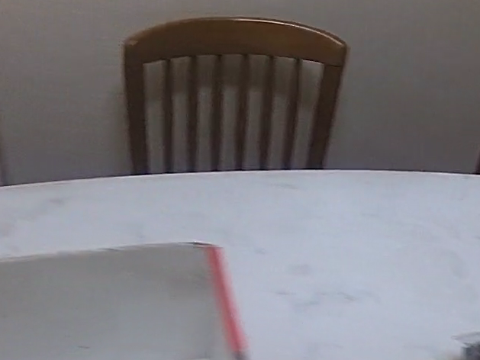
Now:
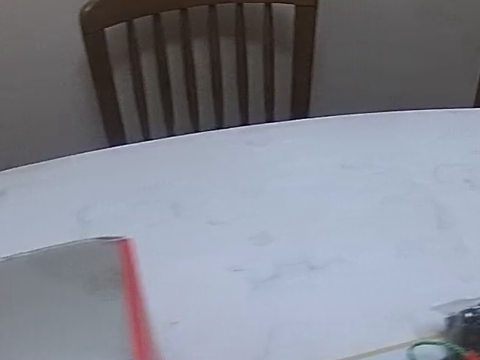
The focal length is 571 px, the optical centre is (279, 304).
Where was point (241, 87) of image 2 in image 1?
[263, 135]
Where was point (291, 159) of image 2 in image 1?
[327, 203]
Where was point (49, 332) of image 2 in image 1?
[124, 323]
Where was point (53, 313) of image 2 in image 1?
[132, 306]
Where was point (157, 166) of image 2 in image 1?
[206, 196]
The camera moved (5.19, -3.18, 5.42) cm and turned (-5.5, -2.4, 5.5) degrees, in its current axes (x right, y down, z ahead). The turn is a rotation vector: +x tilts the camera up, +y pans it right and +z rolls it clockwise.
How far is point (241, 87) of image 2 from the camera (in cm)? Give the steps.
Same point in image 1: (263, 135)
Lens distortion: too large to triangulate
Depth ≈ 109.7 cm
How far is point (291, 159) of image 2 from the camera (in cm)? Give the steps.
Same point in image 1: (327, 203)
Lens distortion: small
Without the rotation = (327, 203) rotated by (5.5, 2.4, -5.5) degrees = (340, 139)
Parallax in x = 340 - 291 = 49 px
Pixels from centre = 340 - 279 = 61 px
Depth = (focal length * move right - pixels from centre * move ahead) / parallax = (571 * 5.19 - 61 * 5.42) / 49 = (2963.49 - 330.62) / 49 = 2632.87 / 49 = 53.7 cm
